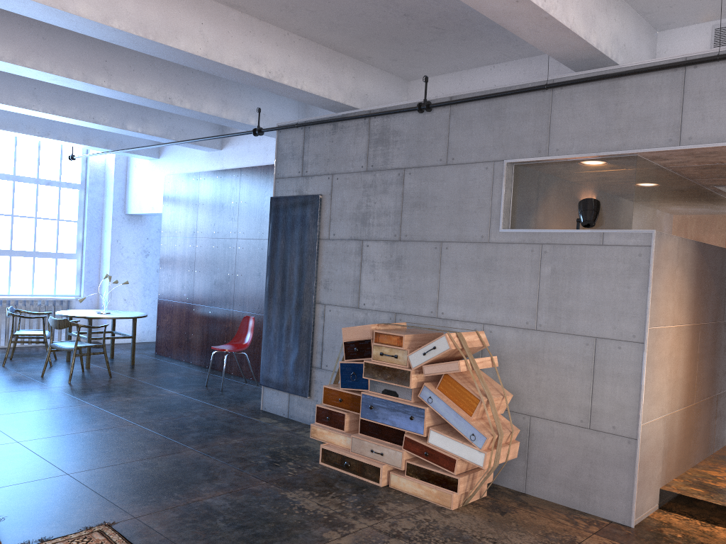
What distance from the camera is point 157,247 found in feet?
41.3

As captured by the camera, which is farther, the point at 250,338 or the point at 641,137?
the point at 250,338

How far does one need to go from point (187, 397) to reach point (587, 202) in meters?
5.44

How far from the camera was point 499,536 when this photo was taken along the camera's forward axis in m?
4.22

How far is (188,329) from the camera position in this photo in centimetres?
1040

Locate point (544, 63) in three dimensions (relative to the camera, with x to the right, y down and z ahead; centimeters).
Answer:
(153, -220, 622)

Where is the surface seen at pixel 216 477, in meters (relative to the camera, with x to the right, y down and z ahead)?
(-1.38, 1.54, 5.02)

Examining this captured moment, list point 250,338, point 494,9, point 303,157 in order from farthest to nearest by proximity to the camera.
point 250,338 → point 303,157 → point 494,9

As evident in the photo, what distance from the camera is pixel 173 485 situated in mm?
4795

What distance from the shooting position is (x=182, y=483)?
485cm

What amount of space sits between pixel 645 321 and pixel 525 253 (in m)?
1.10

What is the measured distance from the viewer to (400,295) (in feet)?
19.8

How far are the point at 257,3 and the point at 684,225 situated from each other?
4.22m

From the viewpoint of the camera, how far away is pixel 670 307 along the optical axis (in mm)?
4837

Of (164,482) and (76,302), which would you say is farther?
(76,302)

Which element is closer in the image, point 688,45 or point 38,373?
point 688,45

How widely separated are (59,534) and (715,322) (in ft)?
18.3

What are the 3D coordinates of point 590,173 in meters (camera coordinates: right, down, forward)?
(1.57, -0.88, 4.89)

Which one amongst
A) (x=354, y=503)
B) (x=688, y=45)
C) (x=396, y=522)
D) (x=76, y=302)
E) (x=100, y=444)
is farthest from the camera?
(x=76, y=302)

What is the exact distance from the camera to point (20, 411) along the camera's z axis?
6664mm

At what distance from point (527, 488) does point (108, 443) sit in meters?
3.75

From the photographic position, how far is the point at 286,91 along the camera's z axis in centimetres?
626

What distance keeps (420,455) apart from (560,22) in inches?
129
